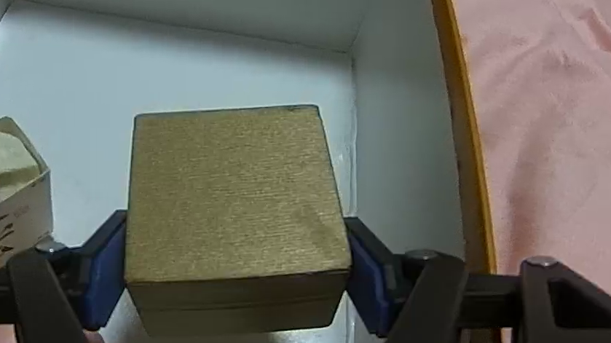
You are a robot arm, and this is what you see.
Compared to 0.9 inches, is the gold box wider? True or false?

true

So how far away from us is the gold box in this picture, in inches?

Approximately 4.8 inches.

